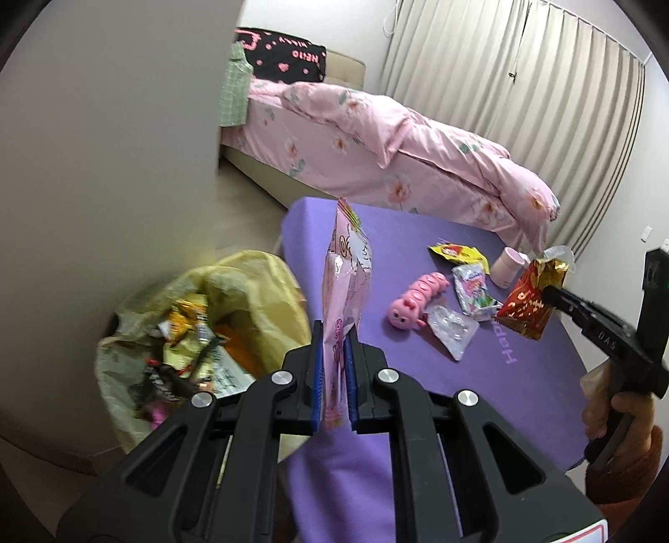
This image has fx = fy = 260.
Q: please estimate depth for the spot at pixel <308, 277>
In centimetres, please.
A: Somewhere near 33.5 centimetres.
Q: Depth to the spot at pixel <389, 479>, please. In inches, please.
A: It's roughly 6.3 inches from the lens.
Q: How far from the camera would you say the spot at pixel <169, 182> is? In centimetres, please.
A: The spot at pixel <169, 182> sits about 20.4 centimetres away.
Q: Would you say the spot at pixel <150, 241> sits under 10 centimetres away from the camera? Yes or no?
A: No.
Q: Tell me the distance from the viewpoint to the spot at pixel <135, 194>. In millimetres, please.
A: The spot at pixel <135, 194> sits about 180 millimetres away.
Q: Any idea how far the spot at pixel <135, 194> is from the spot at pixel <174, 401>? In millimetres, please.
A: 191 millimetres or so.
